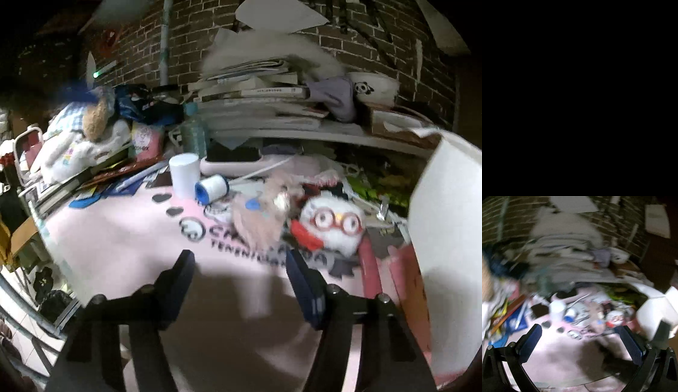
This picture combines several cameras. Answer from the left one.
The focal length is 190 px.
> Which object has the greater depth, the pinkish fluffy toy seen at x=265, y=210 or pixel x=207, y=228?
Pixel x=207, y=228 is more distant.
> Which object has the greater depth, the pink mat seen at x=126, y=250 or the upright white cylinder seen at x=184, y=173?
The upright white cylinder is more distant.
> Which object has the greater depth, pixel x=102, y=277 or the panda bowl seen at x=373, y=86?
The panda bowl seen at x=373, y=86 is more distant.
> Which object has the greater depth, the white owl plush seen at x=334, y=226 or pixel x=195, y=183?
Pixel x=195, y=183 is more distant.
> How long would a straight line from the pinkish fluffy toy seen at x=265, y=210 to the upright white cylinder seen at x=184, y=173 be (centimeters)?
It's about 11.6 cm.
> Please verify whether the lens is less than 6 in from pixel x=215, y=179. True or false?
False
